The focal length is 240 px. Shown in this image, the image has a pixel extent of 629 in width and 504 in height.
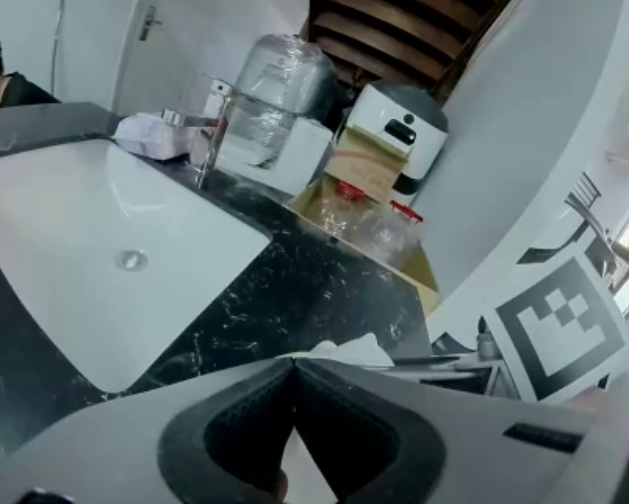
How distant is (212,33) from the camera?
78.18 inches

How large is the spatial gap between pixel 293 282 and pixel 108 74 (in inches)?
99.55

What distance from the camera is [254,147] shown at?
1.137 meters

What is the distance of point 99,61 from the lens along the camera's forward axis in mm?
1134

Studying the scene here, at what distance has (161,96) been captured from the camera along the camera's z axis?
6.575 feet

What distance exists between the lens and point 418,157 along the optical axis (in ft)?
3.862

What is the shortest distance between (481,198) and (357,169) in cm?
51.8

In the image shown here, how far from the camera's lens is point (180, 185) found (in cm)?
36.8

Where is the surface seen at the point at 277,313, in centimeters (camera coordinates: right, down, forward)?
(-3.9, 6.6, 24.6)

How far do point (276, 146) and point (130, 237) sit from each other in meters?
1.160

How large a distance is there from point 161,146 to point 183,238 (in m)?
0.175

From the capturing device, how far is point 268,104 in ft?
4.148

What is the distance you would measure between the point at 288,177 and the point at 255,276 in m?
0.862

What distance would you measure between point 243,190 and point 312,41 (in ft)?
7.842

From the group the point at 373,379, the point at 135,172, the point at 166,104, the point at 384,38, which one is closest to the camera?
the point at 373,379

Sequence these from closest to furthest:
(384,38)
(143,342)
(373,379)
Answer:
1. (373,379)
2. (143,342)
3. (384,38)

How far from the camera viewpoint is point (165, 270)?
371mm

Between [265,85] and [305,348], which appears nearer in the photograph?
[305,348]

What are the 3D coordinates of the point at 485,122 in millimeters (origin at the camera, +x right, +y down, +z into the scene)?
(875, -636, 977)

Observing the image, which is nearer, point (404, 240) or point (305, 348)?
point (305, 348)

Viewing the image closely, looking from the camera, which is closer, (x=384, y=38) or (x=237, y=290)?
(x=237, y=290)

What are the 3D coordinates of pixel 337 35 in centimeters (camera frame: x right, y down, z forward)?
(25.1, -195.4, 168.7)

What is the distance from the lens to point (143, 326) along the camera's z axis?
0.968 ft
